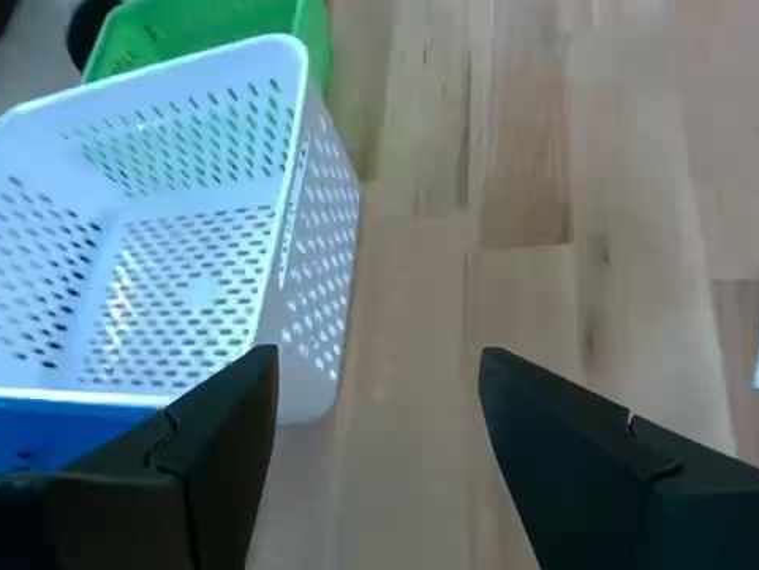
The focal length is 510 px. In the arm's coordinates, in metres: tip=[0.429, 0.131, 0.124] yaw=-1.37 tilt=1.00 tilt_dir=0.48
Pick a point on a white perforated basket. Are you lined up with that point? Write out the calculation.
White perforated basket: at (128, 260)
Going straight down, the gripper lands at: (478, 484)
Gap right in the image ≈ -0.182 m
Gap up in the image ≈ 0.142 m
Image right, in the arm's axes = (cos(yaw), sin(yaw)) = (cos(-1.37), sin(-1.37)) = (0.199, -0.980)
Image up, in the arm's axes = (-sin(yaw), cos(yaw)) = (0.980, 0.199)
Move = gap right * image right + gap up * image up = -0.182 * (0.199, -0.980) + 0.142 * (0.980, 0.199) = (0.103, 0.207) m
New position = tip + move = (0.429, 0.131) + (0.103, 0.207) = (0.532, 0.338) m
Length of the move = sqrt(0.103^2 + 0.207^2) = 0.231 m
Lined up (within 0.02 m)? 0.231 >= 0.02, so no
